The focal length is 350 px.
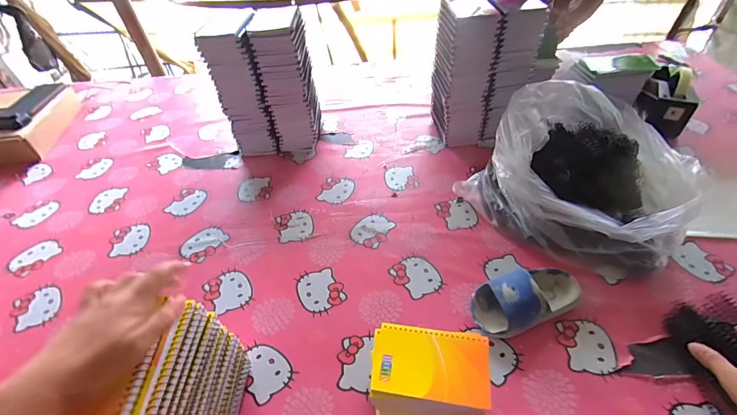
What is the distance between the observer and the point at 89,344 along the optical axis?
11.48 inches

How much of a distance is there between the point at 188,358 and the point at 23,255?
0.58 m

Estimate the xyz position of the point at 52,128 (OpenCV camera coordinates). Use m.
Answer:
(-0.832, -0.210, 0.956)

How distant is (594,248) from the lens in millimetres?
566

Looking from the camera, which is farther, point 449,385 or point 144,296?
point 449,385

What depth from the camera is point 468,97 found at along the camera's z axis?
0.79 meters

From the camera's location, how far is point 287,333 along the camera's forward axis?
546 millimetres

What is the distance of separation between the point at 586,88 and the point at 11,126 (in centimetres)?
132.4

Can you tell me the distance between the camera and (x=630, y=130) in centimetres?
66.9

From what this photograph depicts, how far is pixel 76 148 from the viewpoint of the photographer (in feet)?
3.09

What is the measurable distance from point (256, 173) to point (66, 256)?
15.14 inches

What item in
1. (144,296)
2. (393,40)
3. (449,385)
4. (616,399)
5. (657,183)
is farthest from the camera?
(393,40)

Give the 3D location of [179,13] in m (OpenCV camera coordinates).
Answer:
(-0.779, -0.805, 1.486)

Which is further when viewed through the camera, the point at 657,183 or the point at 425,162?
the point at 425,162

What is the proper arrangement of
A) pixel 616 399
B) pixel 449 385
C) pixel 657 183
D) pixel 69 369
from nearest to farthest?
pixel 69 369 → pixel 449 385 → pixel 616 399 → pixel 657 183

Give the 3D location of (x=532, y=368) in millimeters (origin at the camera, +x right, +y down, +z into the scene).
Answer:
(228, 224, 485)

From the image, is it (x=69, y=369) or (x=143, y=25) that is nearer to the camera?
(x=69, y=369)

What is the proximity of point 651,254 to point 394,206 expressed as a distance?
1.451 ft

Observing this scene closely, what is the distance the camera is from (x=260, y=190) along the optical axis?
78.2cm

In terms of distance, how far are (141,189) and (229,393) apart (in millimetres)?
576

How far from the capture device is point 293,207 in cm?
73.8

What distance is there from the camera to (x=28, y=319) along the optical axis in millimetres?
598

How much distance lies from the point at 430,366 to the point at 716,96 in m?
1.22
